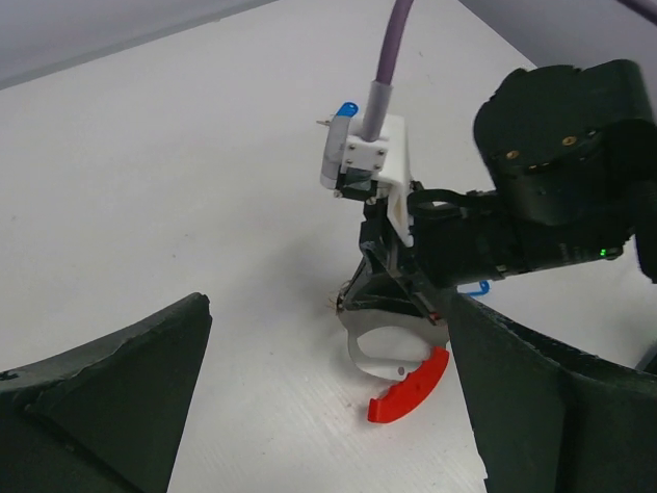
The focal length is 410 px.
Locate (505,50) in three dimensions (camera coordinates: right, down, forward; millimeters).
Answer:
(295, -326, 673)

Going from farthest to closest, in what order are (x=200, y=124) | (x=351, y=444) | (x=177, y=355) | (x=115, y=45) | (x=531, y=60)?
1. (x=531, y=60)
2. (x=115, y=45)
3. (x=200, y=124)
4. (x=351, y=444)
5. (x=177, y=355)

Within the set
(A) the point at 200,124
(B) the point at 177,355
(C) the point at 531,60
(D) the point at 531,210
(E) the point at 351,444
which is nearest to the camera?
(B) the point at 177,355

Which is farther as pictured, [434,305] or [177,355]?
[434,305]

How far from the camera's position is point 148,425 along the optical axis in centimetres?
9.9

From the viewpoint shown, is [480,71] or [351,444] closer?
[351,444]

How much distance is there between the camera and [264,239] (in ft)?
1.481

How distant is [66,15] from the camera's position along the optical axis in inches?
19.57

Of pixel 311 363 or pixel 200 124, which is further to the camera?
pixel 200 124

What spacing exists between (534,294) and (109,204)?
492 millimetres

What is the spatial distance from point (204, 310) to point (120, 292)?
30.9 centimetres

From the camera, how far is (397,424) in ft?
1.265

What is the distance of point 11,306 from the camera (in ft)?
1.250

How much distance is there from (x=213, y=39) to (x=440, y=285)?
0.508m

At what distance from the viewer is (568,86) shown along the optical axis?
175 mm

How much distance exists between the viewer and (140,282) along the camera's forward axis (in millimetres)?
410

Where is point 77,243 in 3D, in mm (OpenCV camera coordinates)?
(-259, -3, 417)

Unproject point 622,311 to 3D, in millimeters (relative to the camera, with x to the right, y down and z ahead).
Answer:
(352, 78, 482)

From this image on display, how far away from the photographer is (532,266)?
23.9 centimetres

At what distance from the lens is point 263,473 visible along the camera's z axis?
35.1cm

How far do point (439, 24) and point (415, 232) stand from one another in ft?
1.871

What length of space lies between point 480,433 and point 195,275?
35.7 cm

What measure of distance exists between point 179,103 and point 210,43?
122 mm
